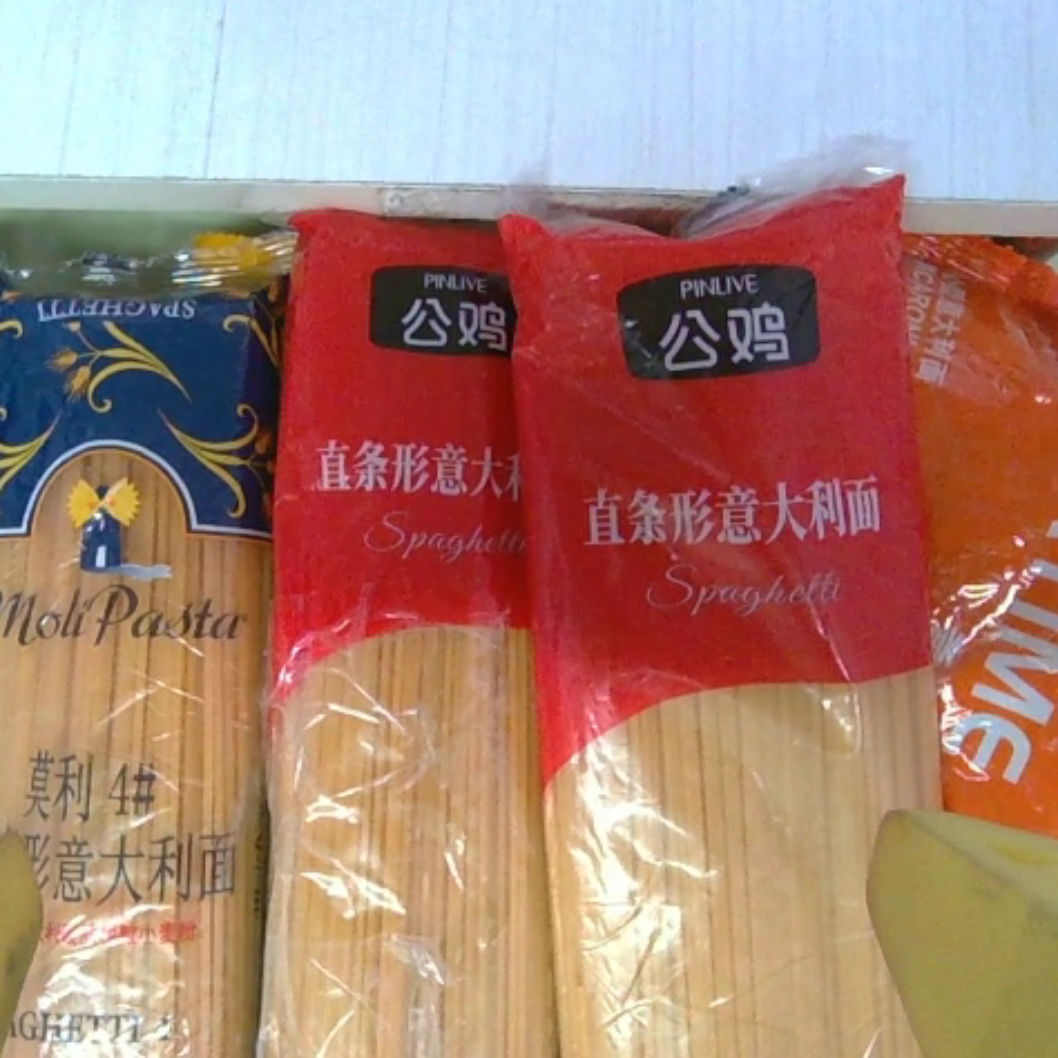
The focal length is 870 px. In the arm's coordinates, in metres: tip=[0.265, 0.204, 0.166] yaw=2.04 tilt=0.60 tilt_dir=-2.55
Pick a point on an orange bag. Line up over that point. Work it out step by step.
Orange bag: at (1025, 360)
Spot straight below the gripper: (488, 756)
Offset right in the picture ≈ 0.126 m
Offset up in the picture ≈ 0.087 m
Picture right, in the arm's axes = (cos(yaw), sin(yaw)) = (cos(2.04), sin(2.04)) = (-0.452, 0.892)
Picture up, in the arm's axes = (-sin(yaw), cos(yaw)) = (-0.892, -0.452)
Move = offset right * picture right + offset up * picture up = 0.126 * (-0.452, 0.892) + 0.087 * (-0.892, -0.452) = (-0.135, 0.073) m
Goal = tip + move = (0.265, 0.204) + (-0.135, 0.073) = (0.130, 0.277) m
Length of the move = sqrt((-0.135)^2 + 0.073^2) = 0.153 m
Lined up to begin with (within 0.02 m)? 0.153 >= 0.02, so no
